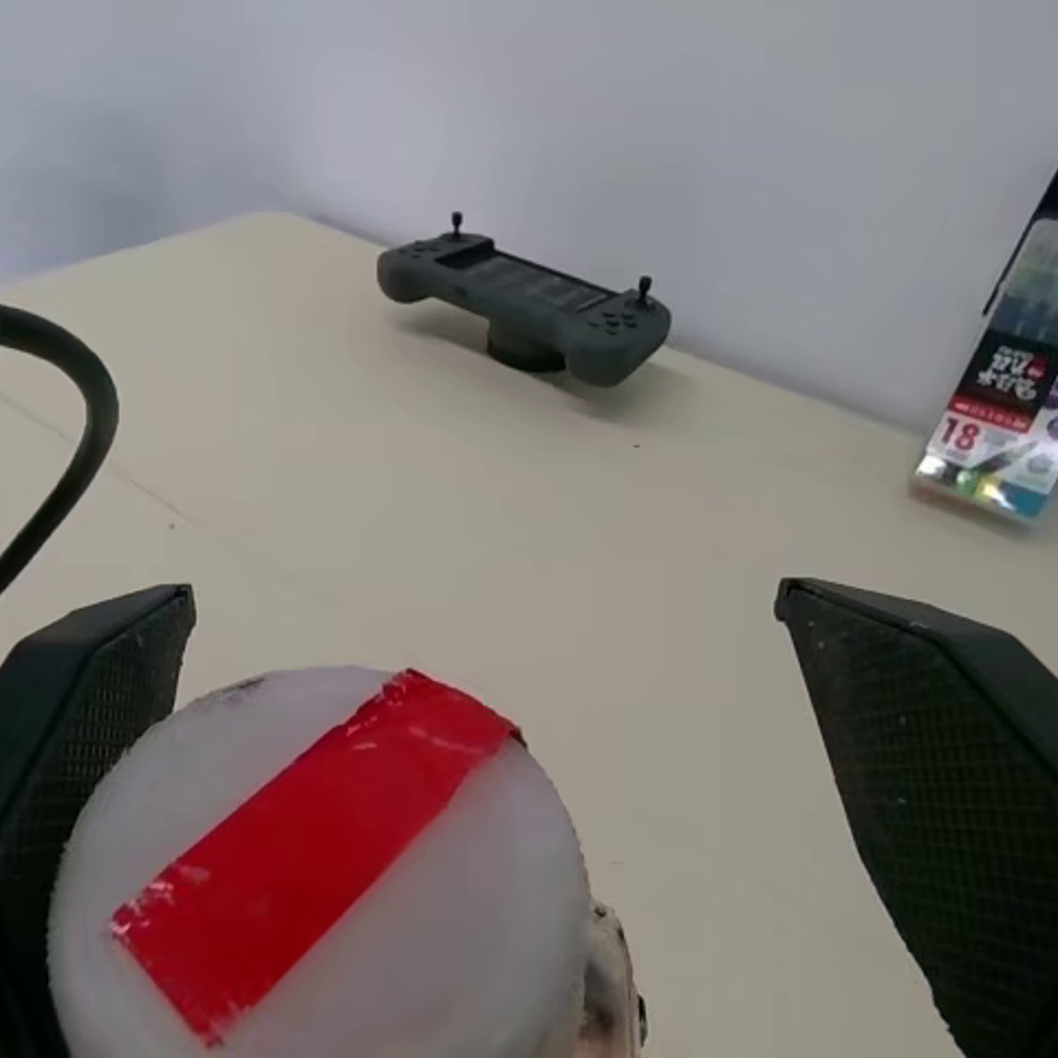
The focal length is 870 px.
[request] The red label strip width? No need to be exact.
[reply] 11 mm.
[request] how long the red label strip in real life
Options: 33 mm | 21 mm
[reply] 33 mm
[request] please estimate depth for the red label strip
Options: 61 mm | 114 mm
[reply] 61 mm
